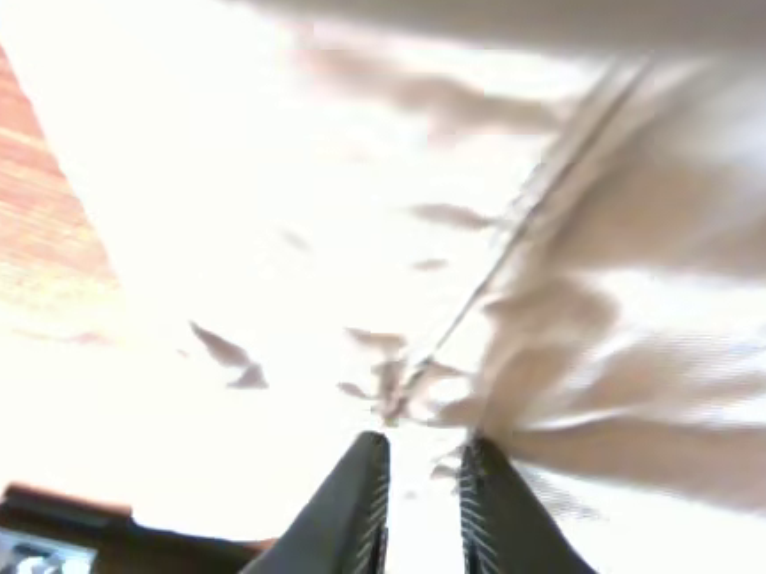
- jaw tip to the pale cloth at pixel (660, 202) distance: 5.5 cm
